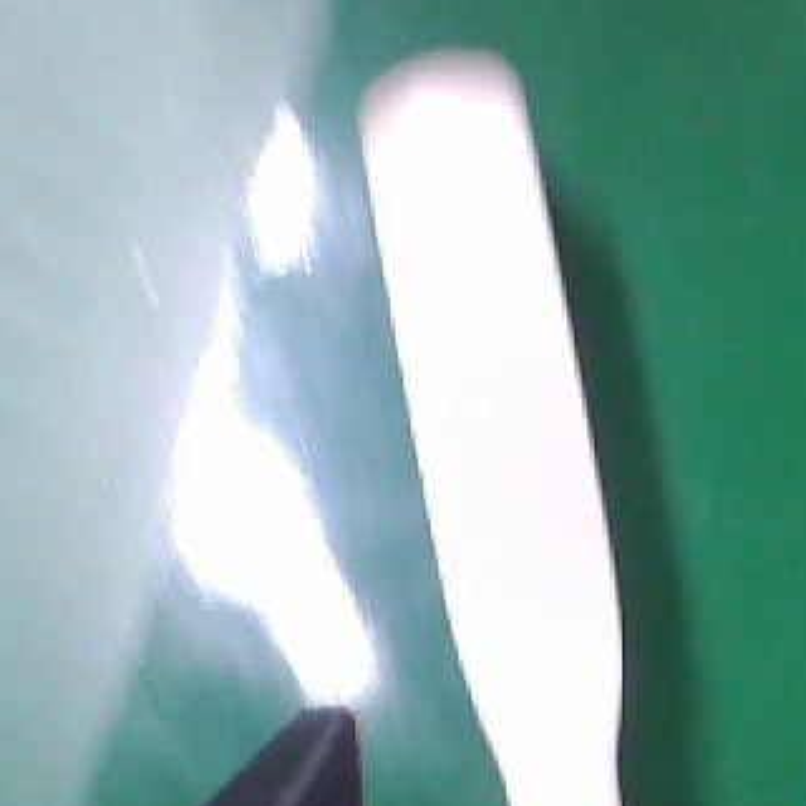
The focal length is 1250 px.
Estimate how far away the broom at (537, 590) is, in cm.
27.0
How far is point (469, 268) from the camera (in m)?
0.274
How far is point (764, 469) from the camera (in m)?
0.321
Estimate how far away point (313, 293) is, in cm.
33.2
